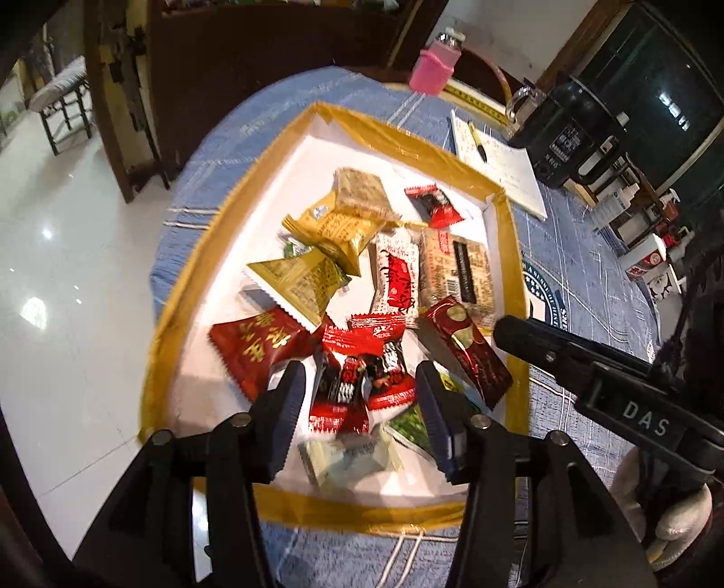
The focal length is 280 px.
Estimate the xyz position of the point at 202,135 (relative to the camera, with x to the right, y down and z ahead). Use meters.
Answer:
(-0.706, -0.736, 0.953)

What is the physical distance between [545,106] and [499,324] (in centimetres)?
52.2

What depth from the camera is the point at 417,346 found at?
0.194m

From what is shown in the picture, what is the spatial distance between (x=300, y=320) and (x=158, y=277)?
15.5 centimetres

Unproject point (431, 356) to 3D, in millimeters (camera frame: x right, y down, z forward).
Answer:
(52, 42, 195)

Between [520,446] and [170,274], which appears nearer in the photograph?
[520,446]

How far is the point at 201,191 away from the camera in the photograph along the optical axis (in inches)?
8.81

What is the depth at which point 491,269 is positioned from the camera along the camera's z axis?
254 millimetres

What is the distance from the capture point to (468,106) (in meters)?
0.571

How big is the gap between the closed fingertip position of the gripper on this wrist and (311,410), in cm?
4.6

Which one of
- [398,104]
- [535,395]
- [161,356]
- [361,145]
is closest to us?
[161,356]

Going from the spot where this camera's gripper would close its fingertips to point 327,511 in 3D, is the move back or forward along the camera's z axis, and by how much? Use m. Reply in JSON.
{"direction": "back", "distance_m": 0.019}

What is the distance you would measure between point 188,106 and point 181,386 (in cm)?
121.4

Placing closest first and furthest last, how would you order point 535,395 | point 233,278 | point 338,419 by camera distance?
point 338,419 → point 233,278 → point 535,395

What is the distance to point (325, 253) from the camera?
0.173 metres

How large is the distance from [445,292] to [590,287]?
34.7 cm

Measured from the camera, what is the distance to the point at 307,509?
10.9 centimetres

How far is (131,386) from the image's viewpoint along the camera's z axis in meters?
0.684

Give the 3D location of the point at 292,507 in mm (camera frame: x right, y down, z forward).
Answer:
(-33, 105, 107)

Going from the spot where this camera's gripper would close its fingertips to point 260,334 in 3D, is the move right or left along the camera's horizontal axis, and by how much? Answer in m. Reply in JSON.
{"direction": "left", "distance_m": 0.050}

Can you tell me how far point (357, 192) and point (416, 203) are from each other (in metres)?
0.087

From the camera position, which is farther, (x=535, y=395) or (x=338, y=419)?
(x=535, y=395)

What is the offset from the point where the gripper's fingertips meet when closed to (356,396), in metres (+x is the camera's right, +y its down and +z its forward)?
(-0.001, 0.022, 0.022)

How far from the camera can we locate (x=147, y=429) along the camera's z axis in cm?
9.0

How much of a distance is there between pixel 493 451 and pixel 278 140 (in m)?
0.228

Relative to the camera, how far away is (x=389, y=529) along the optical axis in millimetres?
103
